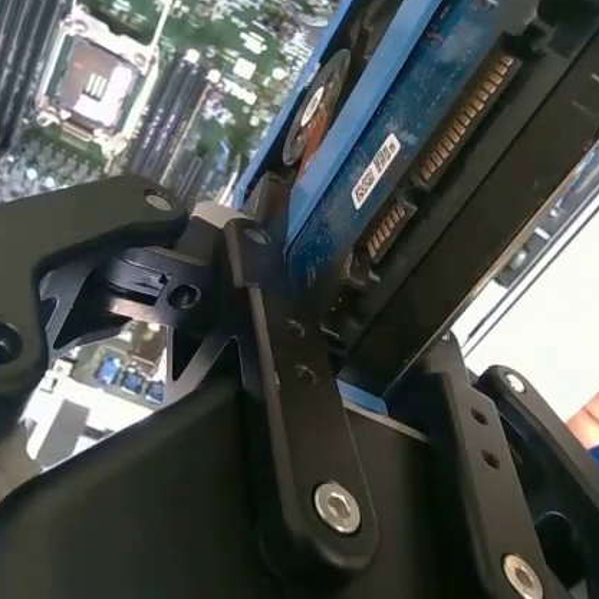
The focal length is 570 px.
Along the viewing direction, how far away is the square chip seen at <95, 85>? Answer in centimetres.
44.8
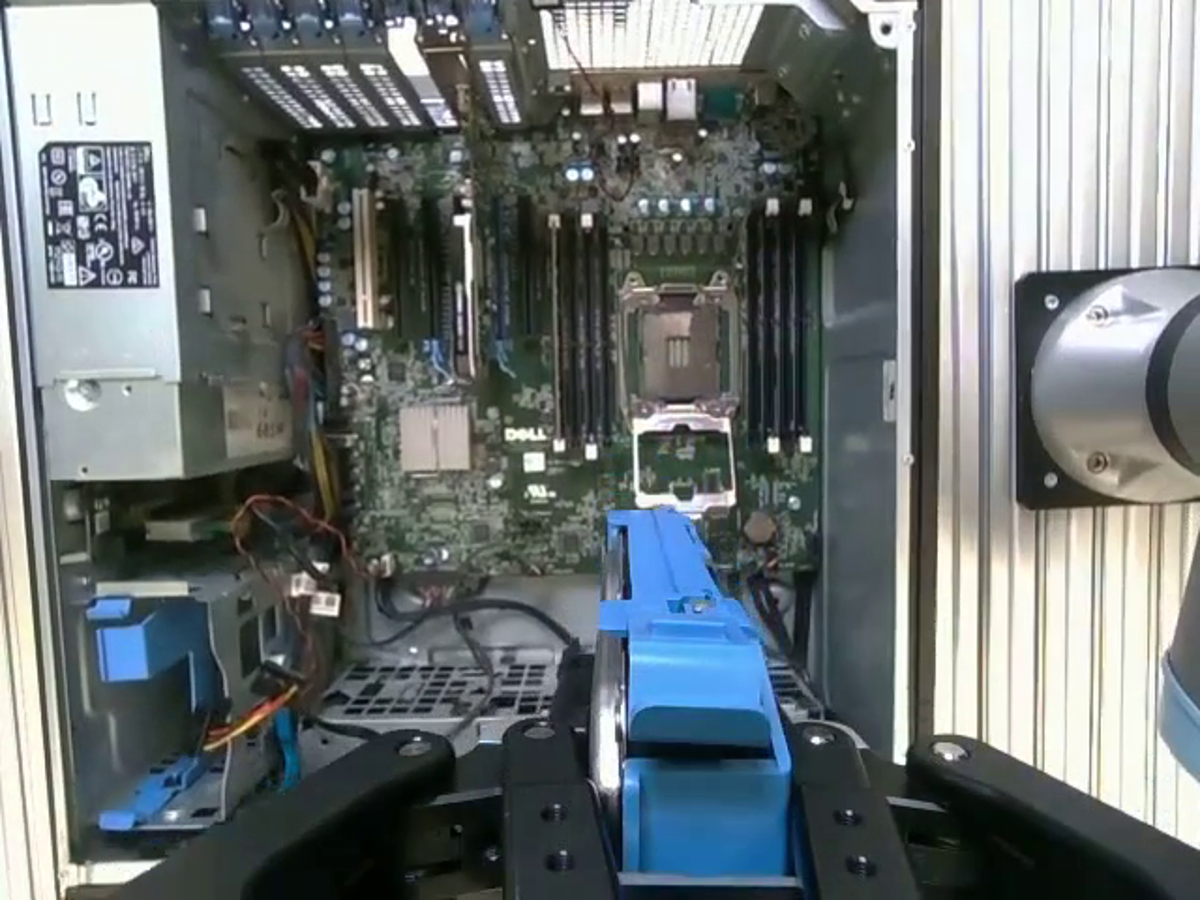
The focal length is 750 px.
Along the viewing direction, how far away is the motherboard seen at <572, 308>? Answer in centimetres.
47.8
